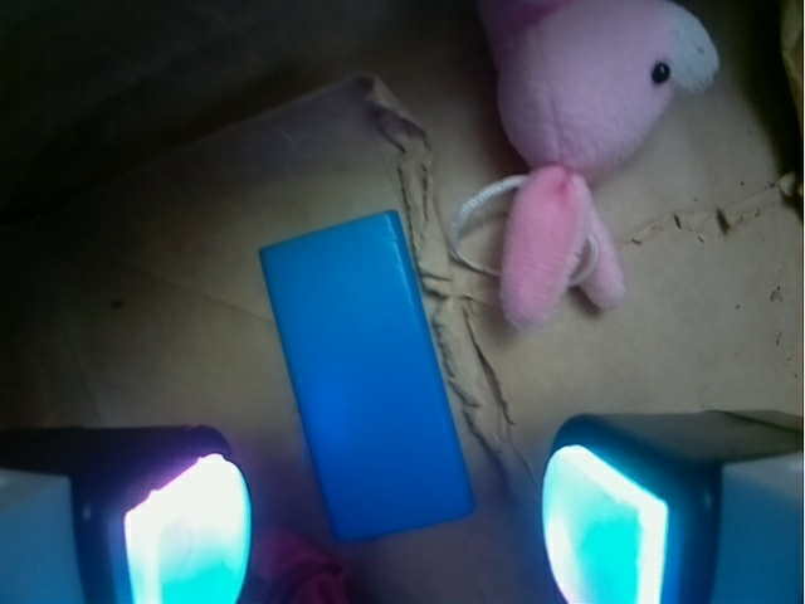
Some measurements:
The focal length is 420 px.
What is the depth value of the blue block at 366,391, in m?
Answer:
0.10 metres
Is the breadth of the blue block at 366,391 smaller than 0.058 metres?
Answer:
yes
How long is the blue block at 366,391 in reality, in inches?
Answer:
3 inches
